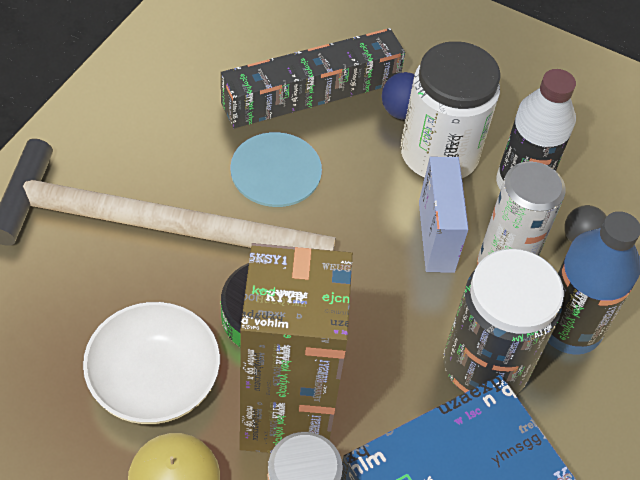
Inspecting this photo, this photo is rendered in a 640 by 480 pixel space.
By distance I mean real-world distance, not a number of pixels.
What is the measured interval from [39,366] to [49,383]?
0.064ft

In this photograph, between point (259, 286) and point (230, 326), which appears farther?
point (230, 326)

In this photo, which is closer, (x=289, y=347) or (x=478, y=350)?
(x=289, y=347)

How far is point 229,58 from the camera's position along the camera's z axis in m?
1.158

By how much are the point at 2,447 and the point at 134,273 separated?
0.652 feet

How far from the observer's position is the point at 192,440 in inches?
33.40

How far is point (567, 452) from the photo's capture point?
92.6 cm

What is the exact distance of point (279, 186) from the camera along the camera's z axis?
106.1 centimetres

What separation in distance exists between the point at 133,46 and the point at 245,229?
28.5cm

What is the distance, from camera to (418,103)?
1.011 m

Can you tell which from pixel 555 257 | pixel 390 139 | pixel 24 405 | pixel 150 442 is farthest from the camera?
pixel 390 139

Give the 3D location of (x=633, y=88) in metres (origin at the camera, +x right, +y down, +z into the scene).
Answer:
(0.343, -0.166, 1.172)

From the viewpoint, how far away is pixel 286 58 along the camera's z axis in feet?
3.599

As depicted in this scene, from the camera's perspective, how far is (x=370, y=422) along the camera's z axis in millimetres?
929

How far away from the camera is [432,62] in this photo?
100.1 centimetres

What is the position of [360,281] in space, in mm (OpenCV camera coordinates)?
(38, 39, 1010)

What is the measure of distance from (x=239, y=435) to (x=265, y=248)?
216mm
